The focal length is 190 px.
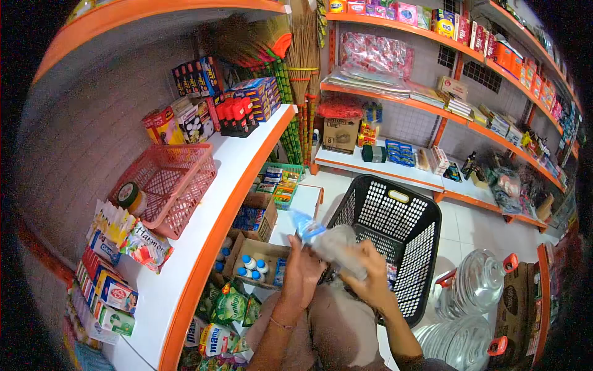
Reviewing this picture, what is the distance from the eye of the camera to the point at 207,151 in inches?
13.79

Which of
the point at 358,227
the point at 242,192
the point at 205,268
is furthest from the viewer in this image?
the point at 358,227

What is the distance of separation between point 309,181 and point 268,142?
762 mm

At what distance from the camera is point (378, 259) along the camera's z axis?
28.3 centimetres

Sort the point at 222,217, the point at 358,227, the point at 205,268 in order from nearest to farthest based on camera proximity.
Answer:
the point at 205,268
the point at 222,217
the point at 358,227

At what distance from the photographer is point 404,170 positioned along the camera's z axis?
107.4 centimetres

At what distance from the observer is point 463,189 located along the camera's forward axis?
97.8 cm

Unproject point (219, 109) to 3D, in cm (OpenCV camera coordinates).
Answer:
(-25.8, -24.5, 51.4)

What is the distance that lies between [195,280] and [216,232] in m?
0.10

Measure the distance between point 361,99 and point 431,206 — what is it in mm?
831

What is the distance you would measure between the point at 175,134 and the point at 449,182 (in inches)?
58.34

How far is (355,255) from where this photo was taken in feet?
0.92

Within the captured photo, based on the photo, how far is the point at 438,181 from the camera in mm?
1013

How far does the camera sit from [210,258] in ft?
1.01

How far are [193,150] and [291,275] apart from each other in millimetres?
378

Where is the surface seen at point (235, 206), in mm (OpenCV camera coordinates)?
(-141, 38, 383)

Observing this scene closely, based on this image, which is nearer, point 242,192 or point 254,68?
point 242,192

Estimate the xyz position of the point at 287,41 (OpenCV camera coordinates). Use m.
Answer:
(-0.067, -0.678, 0.678)

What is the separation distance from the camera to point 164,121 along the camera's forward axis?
1.225 ft

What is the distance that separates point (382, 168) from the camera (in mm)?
1071

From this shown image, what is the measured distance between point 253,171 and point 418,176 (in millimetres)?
1053

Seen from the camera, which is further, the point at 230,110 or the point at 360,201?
the point at 360,201
